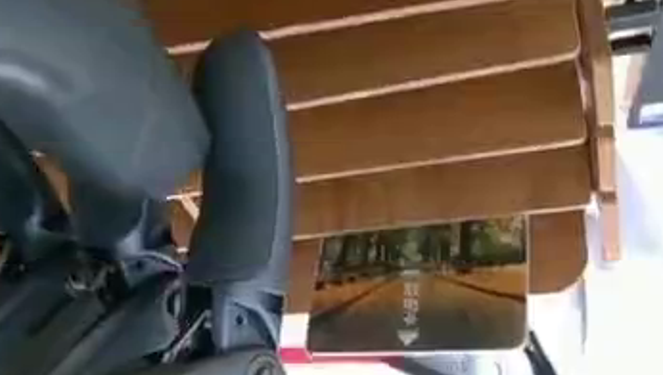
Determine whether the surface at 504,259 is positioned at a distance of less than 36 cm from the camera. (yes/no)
yes

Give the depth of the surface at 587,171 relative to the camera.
Estimated at 21.0 cm.

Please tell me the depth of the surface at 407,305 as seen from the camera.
Approximately 21.1 cm.

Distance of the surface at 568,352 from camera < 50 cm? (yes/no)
no

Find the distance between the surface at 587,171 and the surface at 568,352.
Approximately 87.9 cm.

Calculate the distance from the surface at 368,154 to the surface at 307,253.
Best guess: 4.5 cm.

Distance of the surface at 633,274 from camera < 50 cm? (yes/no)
no

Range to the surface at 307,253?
23.5 cm or so.

